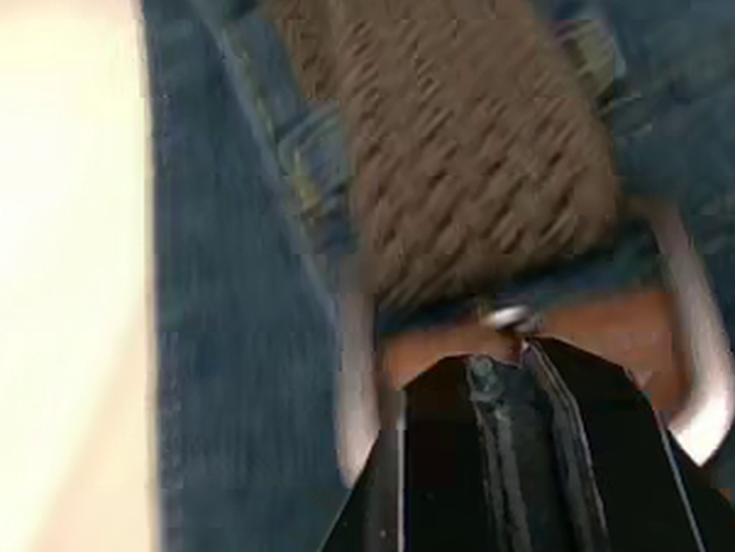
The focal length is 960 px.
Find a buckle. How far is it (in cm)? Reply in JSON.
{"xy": [665, 335], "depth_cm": 9.9}
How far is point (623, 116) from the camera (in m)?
0.132
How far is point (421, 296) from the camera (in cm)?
10.9
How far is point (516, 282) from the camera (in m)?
0.111
